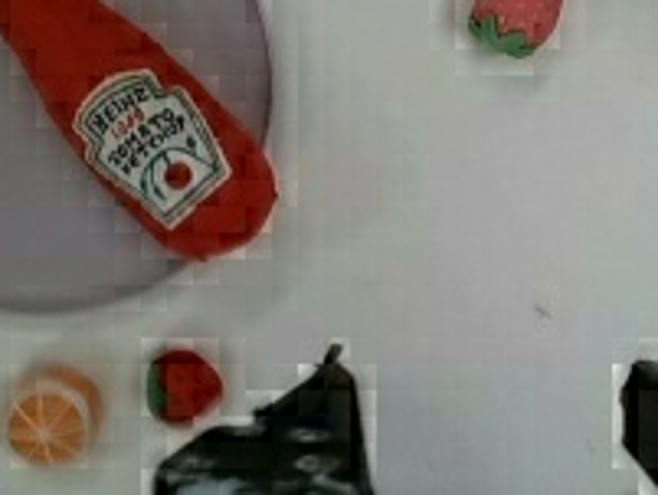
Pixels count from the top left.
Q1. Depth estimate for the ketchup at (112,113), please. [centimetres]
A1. Roughly 47.8 cm from the viewpoint.

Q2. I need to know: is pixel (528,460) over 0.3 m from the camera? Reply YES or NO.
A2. YES

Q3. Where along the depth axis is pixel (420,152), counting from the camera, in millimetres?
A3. Somewhere near 556 mm.

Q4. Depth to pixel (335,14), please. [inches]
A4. Approximately 21.8 in.

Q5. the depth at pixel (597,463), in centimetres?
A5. I'd say 55.5 cm.

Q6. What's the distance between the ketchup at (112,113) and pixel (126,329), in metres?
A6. 0.130 m or so.

